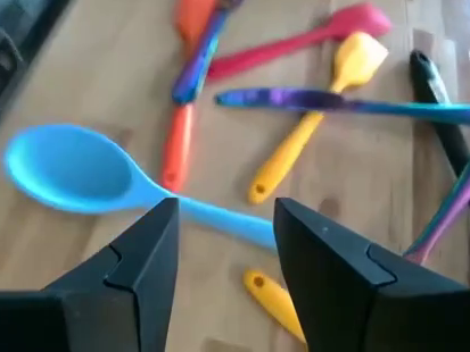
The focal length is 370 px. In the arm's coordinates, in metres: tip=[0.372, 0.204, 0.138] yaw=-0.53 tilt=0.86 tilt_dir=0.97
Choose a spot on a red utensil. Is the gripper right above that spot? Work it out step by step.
Red utensil: at (361, 17)
Where the gripper would land: (194, 282)
Gap right in the image ≈ 0.158 m
Gap up in the image ≈ 0.243 m
Image right, in the arm's axes = (cos(yaw), sin(yaw)) = (cos(-0.53), sin(-0.53)) = (0.863, -0.506)
Image up, in the arm's axes = (-sin(yaw), cos(yaw)) = (0.506, 0.863)
Move = gap right × image right + gap up × image up = 0.158 × (0.863, -0.506) + 0.243 × (0.506, 0.863) = (0.259, 0.130) m
New position = tip + move = (0.372, 0.204) + (0.259, 0.130) = (0.631, 0.334) m
Length of the move = √(0.259² + 0.130²) = 0.290 m
Lined up (within 0.02 m)? 0.290 ≥ 0.02, so no
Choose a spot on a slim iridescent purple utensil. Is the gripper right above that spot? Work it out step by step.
Slim iridescent purple utensil: at (282, 98)
Where the gripper would land: (194, 282)
Gap right in the image ≈ 0.070 m
Gap up in the image ≈ 0.142 m
Image right, in the arm's axes = (cos(yaw), sin(yaw)) = (cos(-0.53), sin(-0.53)) = (0.863, -0.506)
Image up, in the arm's axes = (-sin(yaw), cos(yaw)) = (0.506, 0.863)
Move = gap right × image right + gap up × image up = 0.070 × (0.863, -0.506) + 0.142 × (0.506, 0.863) = (0.132, 0.087) m
New position = tip + move = (0.372, 0.204) + (0.132, 0.087) = (0.504, 0.291) m
Length of the move = √(0.132² + 0.087²) = 0.158 m
Lined up (within 0.02 m)? 0.158 ≥ 0.02, so no
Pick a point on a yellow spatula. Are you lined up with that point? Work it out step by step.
Yellow spatula: at (361, 55)
Where the gripper would land: (194, 282)
Gap right in the image ≈ 0.149 m
Gap up in the image ≈ 0.196 m
Image right, in the arm's axes = (cos(yaw), sin(yaw)) = (cos(-0.53), sin(-0.53)) = (0.863, -0.506)
Image up, in the arm's axes = (-sin(yaw), cos(yaw)) = (0.506, 0.863)
Move = gap right × image right + gap up × image up = 0.149 × (0.863, -0.506) + 0.196 × (0.506, 0.863) = (0.228, 0.094) m
New position = tip + move = (0.372, 0.204) + (0.228, 0.094) = (0.600, 0.298) m
Length of the move = √(0.228² + 0.094²) = 0.247 m
Lined up (within 0.02 m)? 0.247 ≥ 0.02, so no
